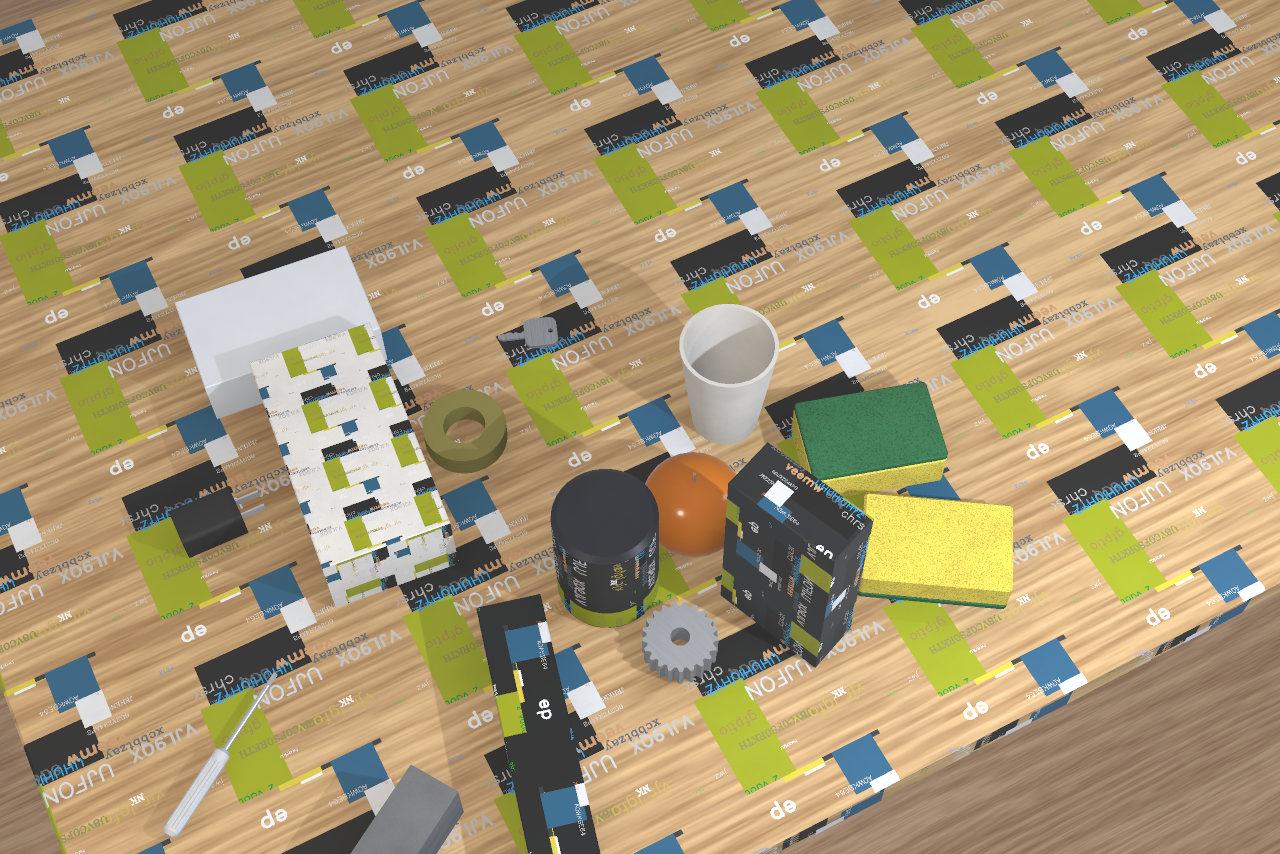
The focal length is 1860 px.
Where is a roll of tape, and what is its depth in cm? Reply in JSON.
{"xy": [469, 451], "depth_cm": 139.5}
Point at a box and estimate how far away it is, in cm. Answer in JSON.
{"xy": [270, 321], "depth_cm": 142.3}
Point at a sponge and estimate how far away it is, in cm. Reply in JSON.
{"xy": [938, 551], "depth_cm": 133.5}
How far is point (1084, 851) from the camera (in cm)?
212.9
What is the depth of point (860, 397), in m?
1.393
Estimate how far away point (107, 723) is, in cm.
130.7
